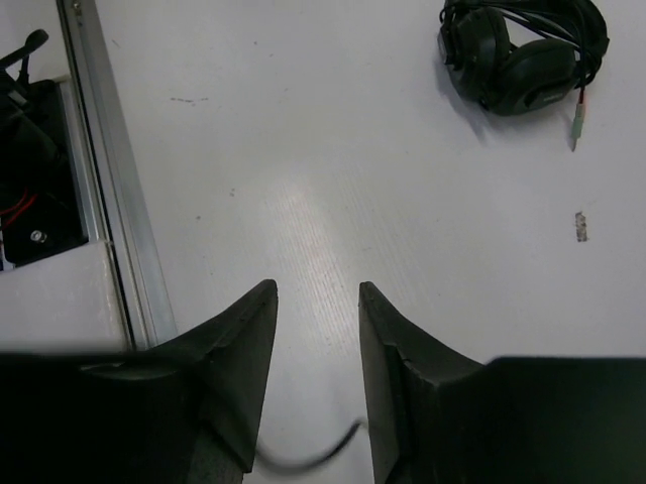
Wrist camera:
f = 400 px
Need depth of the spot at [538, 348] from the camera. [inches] Looks like 13.3in.
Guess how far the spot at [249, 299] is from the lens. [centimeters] Estimated at 11.8cm.
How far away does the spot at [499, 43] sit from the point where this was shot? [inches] It's 14.4in away.
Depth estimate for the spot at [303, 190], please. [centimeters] 38.8cm from the camera.
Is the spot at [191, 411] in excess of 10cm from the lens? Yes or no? No.
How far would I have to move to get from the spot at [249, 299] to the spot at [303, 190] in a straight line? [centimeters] Approximately 27.8cm.
